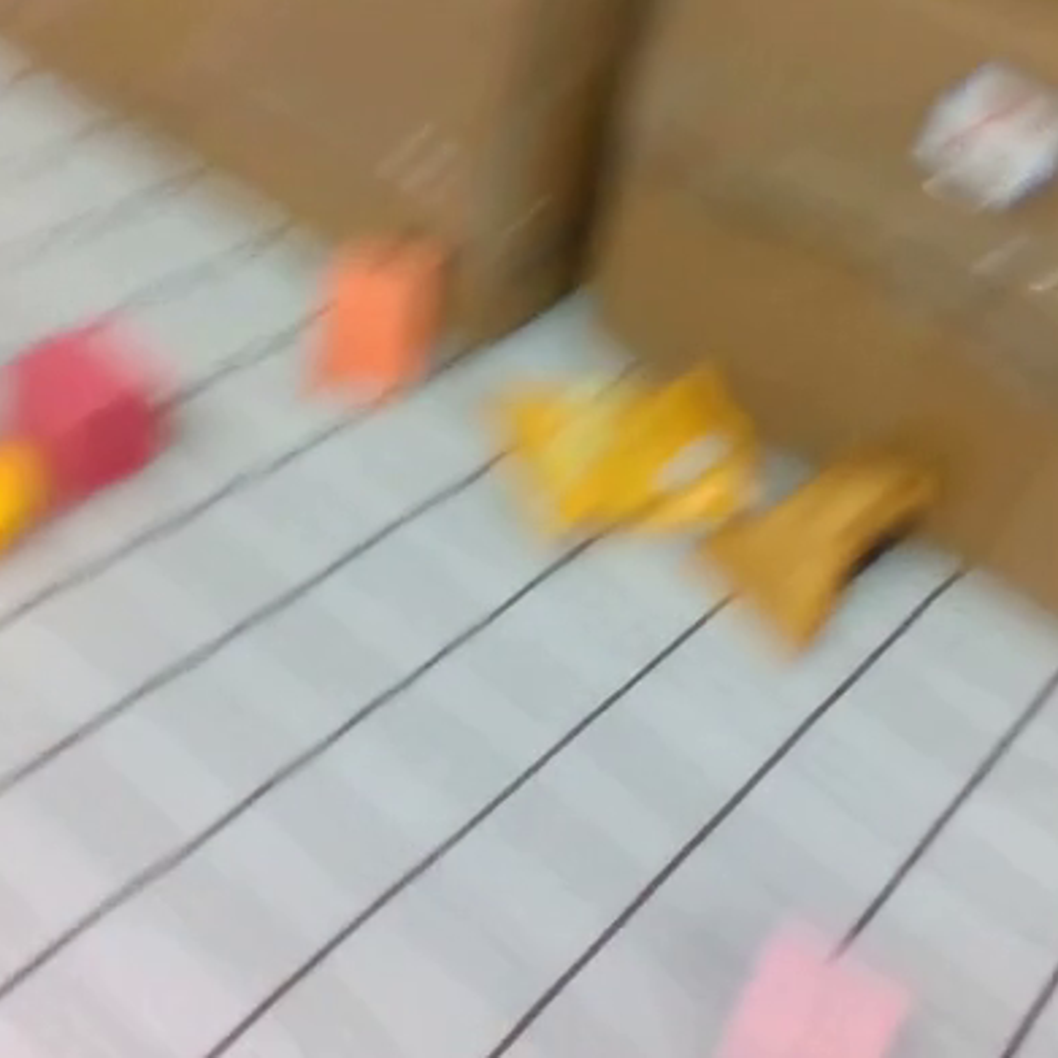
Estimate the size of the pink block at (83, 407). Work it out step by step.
Real span ≈ 5.0 cm
Edge pixels: (43, 344), (128, 476)
Span in pixels = sqrt((128 - 43)^2 + (476 - 344)^2) = 157 px
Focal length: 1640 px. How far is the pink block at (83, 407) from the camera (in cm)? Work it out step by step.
Depth = focal length * real span / span in pixels = 1640 * 5.0 / 157 = 52.2 cm
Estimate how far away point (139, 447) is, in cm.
53.5
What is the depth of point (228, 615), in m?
0.497
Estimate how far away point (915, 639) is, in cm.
54.4
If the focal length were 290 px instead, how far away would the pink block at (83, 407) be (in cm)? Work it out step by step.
Depth = focal length * real span / span in pixels = 290 * 5.0 / 157 = 9.2 cm
